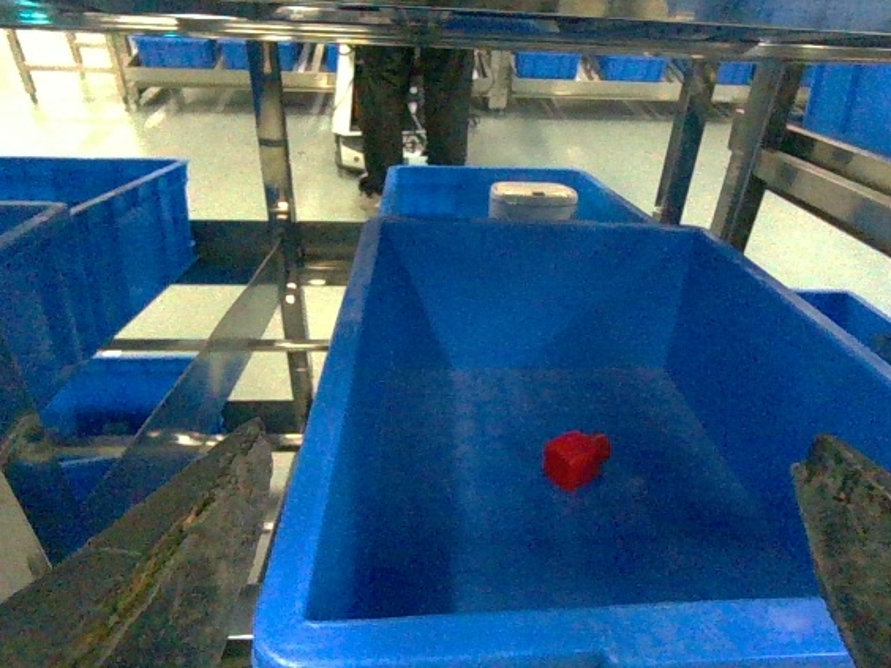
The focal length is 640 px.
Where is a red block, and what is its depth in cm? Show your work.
Pixel: (577, 457)
Edges: (547, 473), (608, 442)
Span in pixels = sqrt((608 - 547)**2 + (473 - 442)**2) = 68 px
Physical span ~ 5.9 cm
Distance from the camera = focal length * physical span / span in pixels = 640 * 5.9 / 68 = 55.5 cm
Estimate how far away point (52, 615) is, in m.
0.062
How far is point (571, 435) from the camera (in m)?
0.549
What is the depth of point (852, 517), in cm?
8.6
